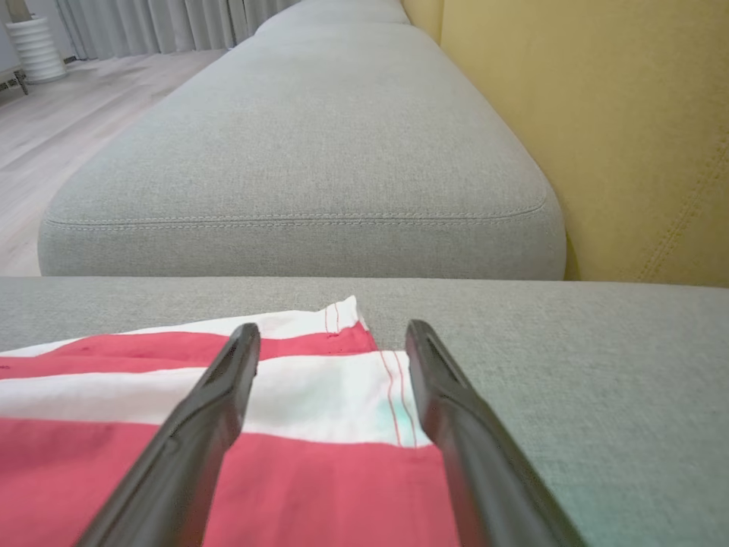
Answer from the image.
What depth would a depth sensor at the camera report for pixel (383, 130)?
Roughly 43 cm.
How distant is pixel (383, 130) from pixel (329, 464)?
39 cm
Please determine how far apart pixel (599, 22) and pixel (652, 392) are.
It's about 38 cm.
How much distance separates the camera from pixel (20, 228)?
96 cm or so.
